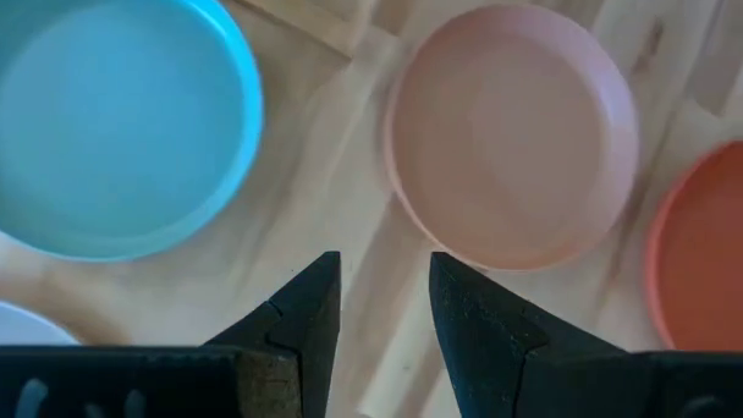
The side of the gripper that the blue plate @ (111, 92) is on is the left.
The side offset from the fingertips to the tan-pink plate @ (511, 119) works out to 10 cm to the right.
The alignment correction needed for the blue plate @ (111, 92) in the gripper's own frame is 17 cm to the left and 4 cm up.
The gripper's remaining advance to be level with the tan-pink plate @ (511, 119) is 20 cm.
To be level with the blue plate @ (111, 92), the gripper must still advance 16 cm.
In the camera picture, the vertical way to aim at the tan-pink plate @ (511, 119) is up.
